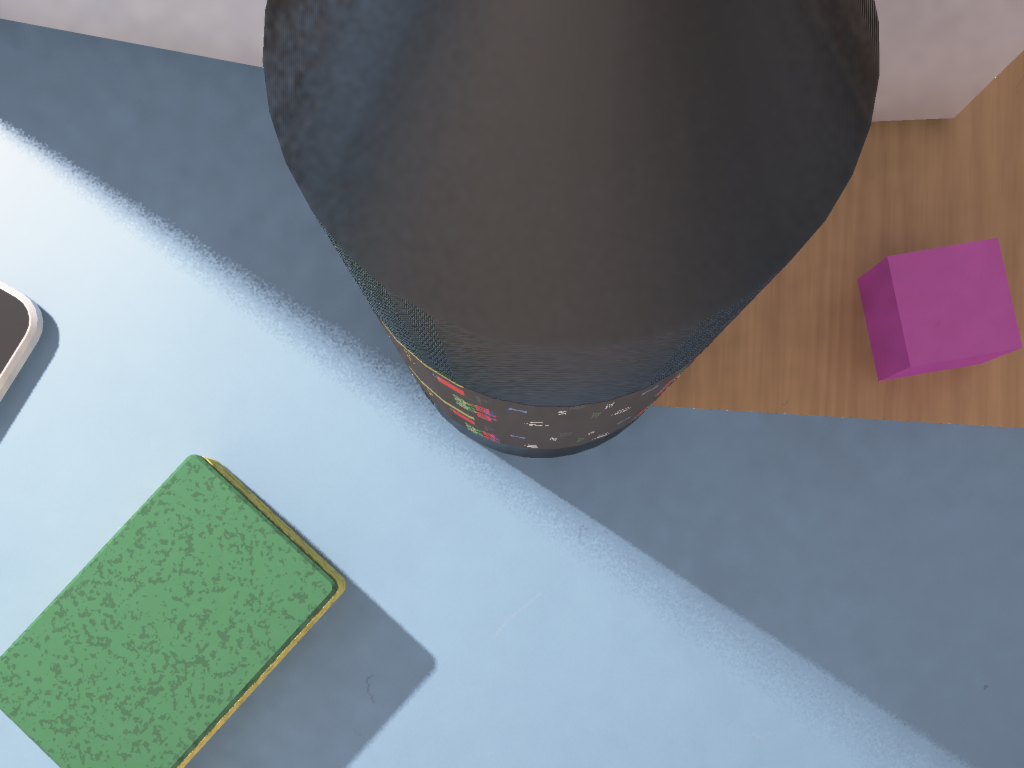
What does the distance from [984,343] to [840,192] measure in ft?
0.722

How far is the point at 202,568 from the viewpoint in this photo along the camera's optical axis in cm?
37.6

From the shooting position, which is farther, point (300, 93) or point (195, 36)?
point (195, 36)

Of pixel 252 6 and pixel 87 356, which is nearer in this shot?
pixel 252 6

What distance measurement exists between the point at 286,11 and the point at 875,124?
29.2 cm

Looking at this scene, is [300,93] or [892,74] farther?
[892,74]

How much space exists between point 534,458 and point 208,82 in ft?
0.544

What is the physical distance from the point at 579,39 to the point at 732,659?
0.984 feet

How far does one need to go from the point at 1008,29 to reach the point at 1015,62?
0.086 metres

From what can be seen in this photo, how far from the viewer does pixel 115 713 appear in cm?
37.1

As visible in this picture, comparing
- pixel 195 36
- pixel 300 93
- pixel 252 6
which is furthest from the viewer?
pixel 195 36

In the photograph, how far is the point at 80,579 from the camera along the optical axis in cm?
37.6

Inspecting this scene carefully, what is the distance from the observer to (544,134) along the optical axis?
14.3cm

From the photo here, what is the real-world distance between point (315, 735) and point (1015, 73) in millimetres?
313

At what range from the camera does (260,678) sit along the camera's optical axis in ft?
1.259

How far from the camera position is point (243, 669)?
37.3cm

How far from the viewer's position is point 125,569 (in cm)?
37.6

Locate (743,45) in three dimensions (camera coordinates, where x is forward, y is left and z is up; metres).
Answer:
(0.141, -0.026, 0.038)

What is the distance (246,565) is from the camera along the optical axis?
0.376 metres

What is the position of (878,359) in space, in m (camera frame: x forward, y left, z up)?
(0.404, -0.117, 0.008)

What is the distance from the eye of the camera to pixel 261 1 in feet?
1.201

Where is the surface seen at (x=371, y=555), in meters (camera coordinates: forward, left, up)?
(0.403, 0.045, -0.054)

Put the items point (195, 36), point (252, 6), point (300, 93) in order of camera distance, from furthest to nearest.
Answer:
1. point (195, 36)
2. point (252, 6)
3. point (300, 93)
